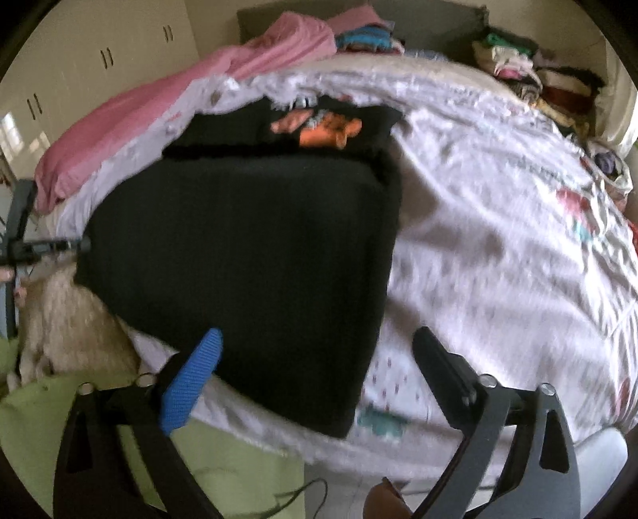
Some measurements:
Q: What's the depth to the spot at (248, 339)?
A: Around 16 cm
Q: What's the depth to the spot at (146, 226)?
A: Around 23 cm
Q: What's the depth to the spot at (203, 107)?
A: Around 59 cm
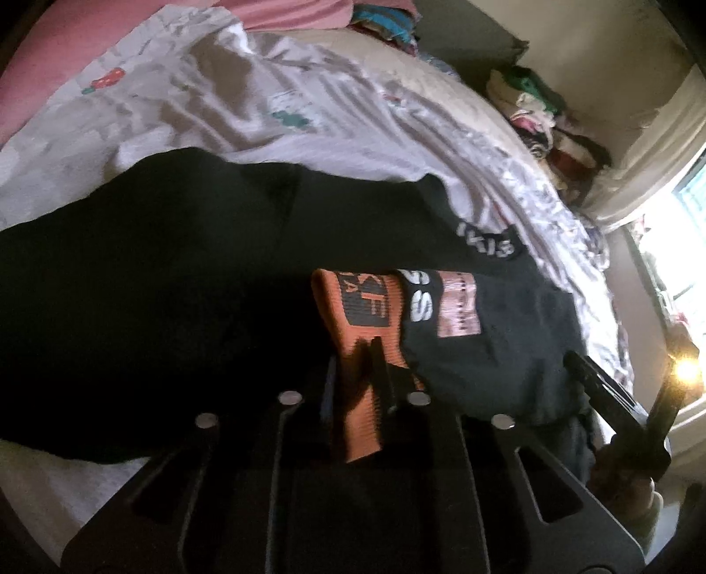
Q: What's the depth to the spot at (146, 232)?
A: Around 10 cm
Q: What's the depth to the spot at (384, 217)?
A: Around 18 cm
Q: What's the depth to the spot at (411, 292)?
A: Around 15 cm
